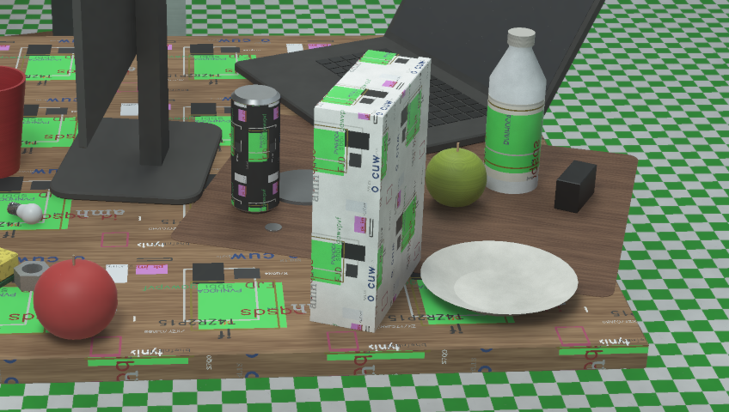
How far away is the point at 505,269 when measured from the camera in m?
1.67

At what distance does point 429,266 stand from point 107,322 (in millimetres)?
334

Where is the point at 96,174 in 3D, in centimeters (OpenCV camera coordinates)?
(-30.2, -3.5, 183.8)

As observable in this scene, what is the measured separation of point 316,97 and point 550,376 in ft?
2.91

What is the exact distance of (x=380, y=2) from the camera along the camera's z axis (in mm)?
4539

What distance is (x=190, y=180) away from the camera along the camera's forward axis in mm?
1832

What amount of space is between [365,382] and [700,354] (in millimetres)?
594

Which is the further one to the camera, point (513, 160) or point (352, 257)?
point (513, 160)

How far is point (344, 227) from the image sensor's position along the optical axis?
151.6cm

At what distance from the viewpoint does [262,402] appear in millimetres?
2650

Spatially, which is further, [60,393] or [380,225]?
[60,393]

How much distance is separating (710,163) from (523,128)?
1.87 m

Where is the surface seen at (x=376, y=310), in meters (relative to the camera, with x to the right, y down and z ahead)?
(0.011, 0.099, 1.545)

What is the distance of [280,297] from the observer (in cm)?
161.3

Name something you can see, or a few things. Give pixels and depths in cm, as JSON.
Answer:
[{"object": "nut", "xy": [28, 274], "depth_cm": 160.4}, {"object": "can", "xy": [255, 148], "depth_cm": 174.4}]

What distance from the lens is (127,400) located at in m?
2.64

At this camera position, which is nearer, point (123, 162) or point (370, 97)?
point (370, 97)

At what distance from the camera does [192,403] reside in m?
2.64
